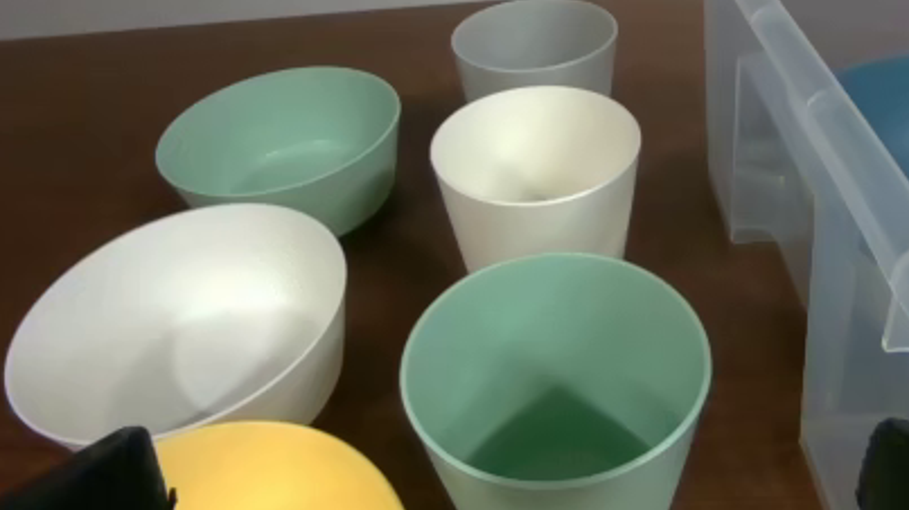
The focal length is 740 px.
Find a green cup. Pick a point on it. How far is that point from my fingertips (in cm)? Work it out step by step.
Where the fingertips would meet: pixel (514, 464), depth ≈ 9.5 cm
Green cup: pixel (556, 353), depth ≈ 23.2 cm
Forward = object depth − fingertip depth = 23.2 − 9.5 = 13.7 cm
Right of the fingertips ≈ 1.2 cm
Down from the fingertips ≈ 1.3 cm
Distance = √(forward² + right² + down²) = √(13.7² + 1.2² + 1.3²) = 13.8 cm
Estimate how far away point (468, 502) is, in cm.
18.0
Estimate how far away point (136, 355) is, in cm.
29.9
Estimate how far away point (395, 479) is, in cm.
25.5
